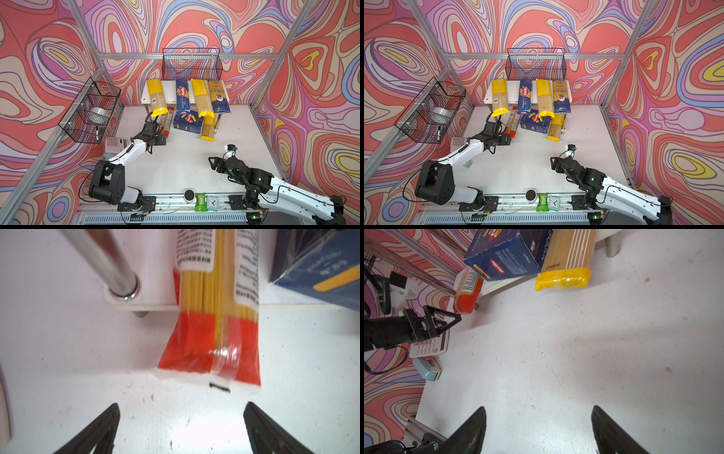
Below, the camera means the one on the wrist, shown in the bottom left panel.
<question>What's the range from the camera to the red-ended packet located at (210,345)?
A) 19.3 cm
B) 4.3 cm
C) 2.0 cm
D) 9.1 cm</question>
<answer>D) 9.1 cm</answer>
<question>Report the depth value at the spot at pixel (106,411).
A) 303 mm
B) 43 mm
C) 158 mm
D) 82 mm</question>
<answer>D) 82 mm</answer>
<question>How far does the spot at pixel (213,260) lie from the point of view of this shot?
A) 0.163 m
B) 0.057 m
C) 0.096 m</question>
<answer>C) 0.096 m</answer>
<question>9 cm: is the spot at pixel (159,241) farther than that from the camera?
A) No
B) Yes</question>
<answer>B) Yes</answer>
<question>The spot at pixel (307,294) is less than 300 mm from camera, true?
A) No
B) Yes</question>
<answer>B) Yes</answer>
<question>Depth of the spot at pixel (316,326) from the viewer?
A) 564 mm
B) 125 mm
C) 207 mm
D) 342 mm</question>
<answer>C) 207 mm</answer>
